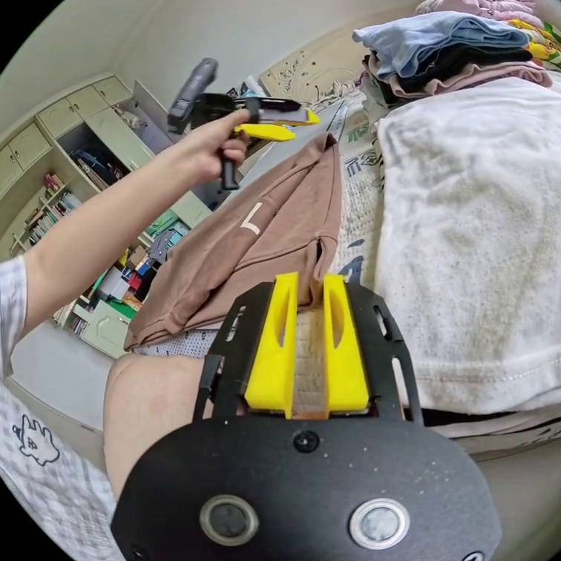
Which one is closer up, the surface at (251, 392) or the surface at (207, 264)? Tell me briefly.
The nearer one is the surface at (251, 392).

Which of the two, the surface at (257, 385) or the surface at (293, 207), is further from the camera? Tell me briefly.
The surface at (293, 207) is the farther one.

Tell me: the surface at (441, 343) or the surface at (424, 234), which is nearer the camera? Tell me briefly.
The surface at (441, 343), I think.

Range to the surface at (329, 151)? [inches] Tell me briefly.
It's about 15.4 in away.

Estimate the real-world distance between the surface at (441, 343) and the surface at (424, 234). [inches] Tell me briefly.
That's roughly 3.3 in.

